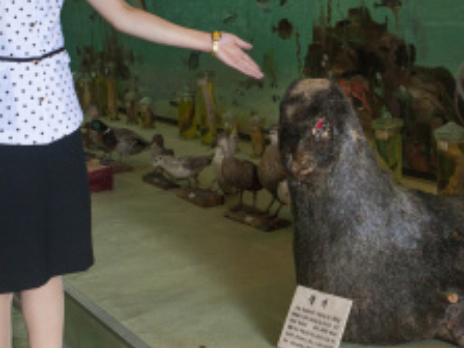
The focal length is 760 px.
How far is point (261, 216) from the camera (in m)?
3.473
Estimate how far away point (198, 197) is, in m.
3.902
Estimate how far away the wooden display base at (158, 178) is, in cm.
435.7
